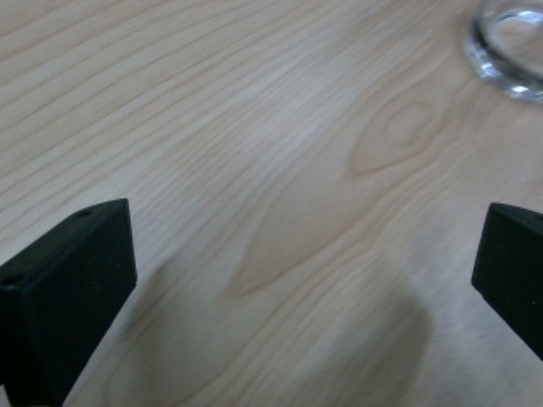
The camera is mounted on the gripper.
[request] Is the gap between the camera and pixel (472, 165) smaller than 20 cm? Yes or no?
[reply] yes
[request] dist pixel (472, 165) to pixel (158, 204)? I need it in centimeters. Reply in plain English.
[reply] They're about 11.0 cm apart.
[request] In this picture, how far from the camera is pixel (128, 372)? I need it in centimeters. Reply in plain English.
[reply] Looks like 9.6 cm.
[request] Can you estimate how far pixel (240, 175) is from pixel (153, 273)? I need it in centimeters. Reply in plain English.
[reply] Somewhere around 4.1 cm.
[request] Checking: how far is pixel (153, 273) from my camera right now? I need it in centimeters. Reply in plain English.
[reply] I'd estimate 10.7 cm.
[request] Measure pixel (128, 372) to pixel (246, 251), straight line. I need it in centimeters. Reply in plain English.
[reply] Roughly 4.5 cm.
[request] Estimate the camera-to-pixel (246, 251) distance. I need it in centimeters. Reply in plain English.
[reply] 11.2 cm or so.
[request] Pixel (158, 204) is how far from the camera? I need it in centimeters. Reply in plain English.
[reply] Its depth is about 11.6 cm.
